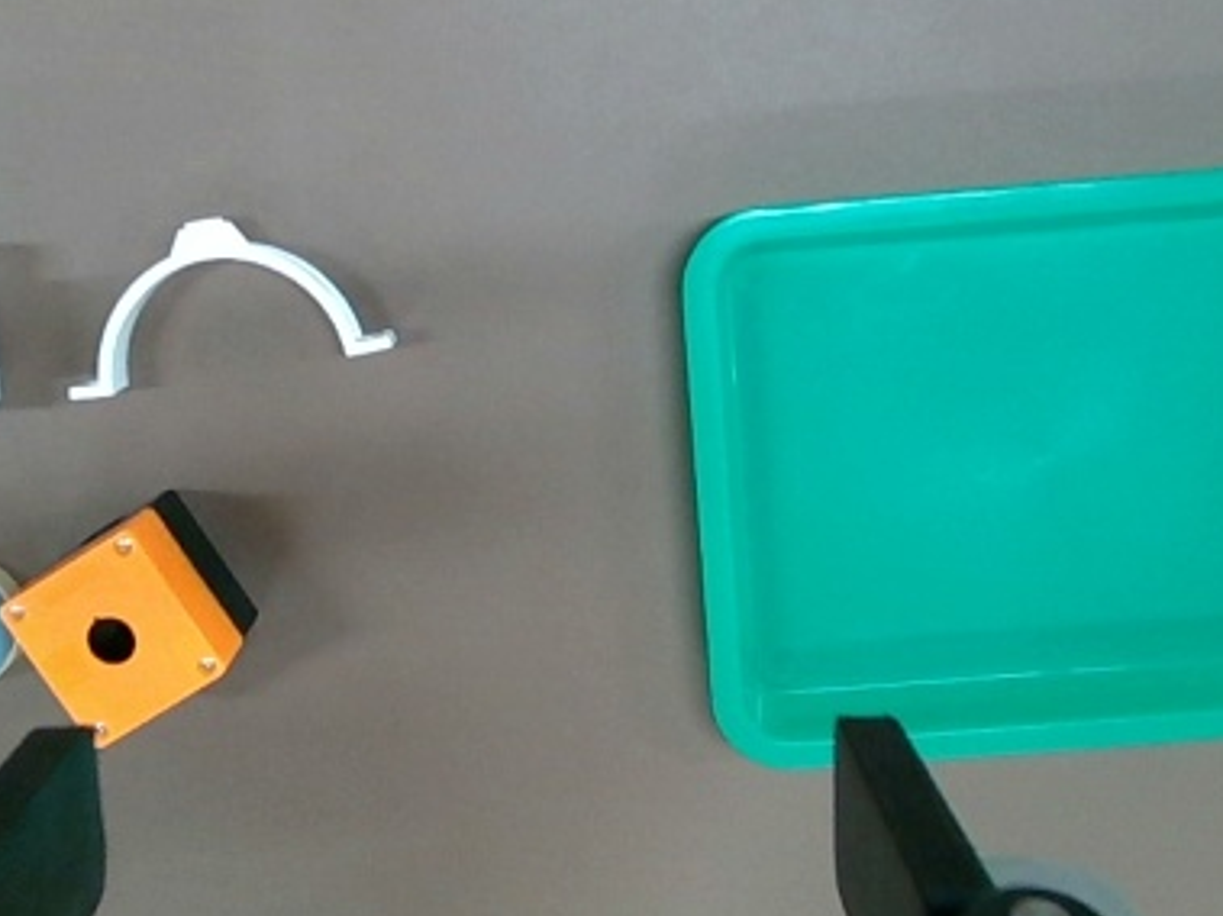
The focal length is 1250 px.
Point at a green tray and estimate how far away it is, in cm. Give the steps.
Location: (1069, 459)
Endpoints: (1054, 186), (1096, 745)
Size in the image = √((1096 − 1054)² + (745 − 186)²) = 561 px
Real size ≈ 26.2 cm
Depth = focal length × real size / size in the image = 1250 × 26.2 / 561 = 58.4 cm
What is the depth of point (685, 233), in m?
0.58
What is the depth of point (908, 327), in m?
0.58
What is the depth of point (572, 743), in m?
0.61
